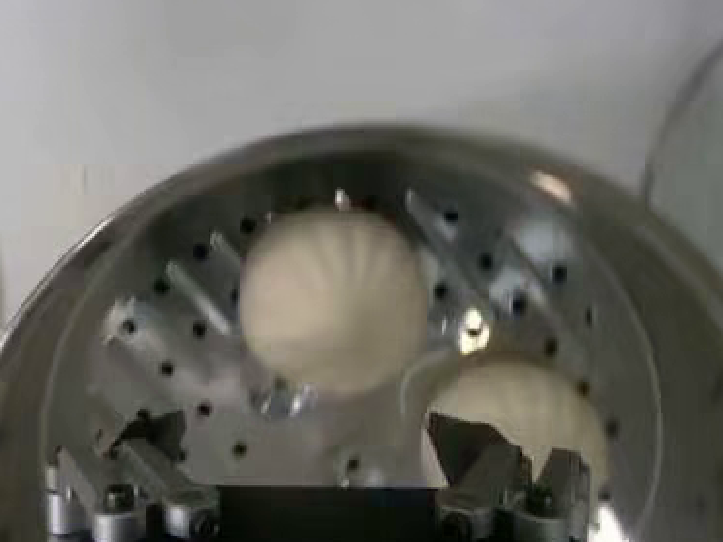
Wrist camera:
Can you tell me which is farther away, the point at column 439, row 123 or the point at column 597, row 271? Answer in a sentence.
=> That would be the point at column 439, row 123.
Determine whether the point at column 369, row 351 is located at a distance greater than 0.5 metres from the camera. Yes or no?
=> no
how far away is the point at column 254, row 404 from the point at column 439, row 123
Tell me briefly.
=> 0.222 metres
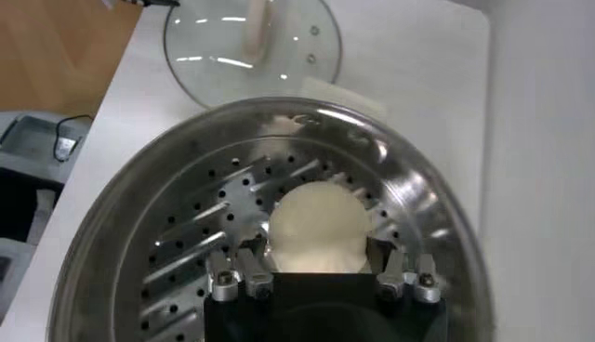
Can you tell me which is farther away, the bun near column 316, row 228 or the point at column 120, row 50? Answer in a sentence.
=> That would be the point at column 120, row 50.
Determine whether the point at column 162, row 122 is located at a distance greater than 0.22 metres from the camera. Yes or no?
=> yes
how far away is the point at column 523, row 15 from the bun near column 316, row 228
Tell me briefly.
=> 0.573 metres
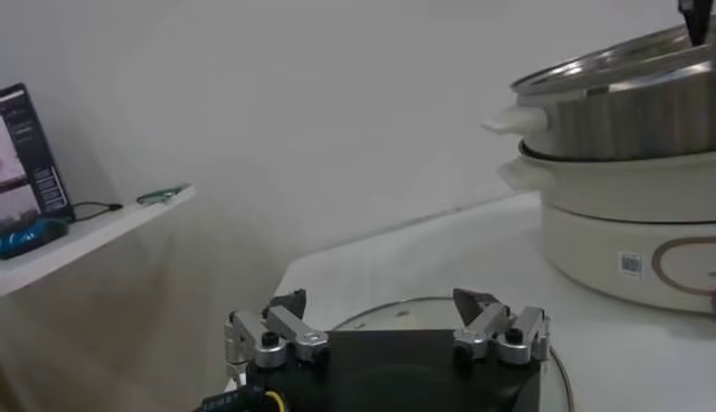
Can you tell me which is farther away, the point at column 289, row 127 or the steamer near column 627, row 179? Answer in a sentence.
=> That would be the point at column 289, row 127.
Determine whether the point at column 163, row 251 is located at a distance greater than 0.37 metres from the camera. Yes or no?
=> yes
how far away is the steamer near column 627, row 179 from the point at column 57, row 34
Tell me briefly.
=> 0.928 metres
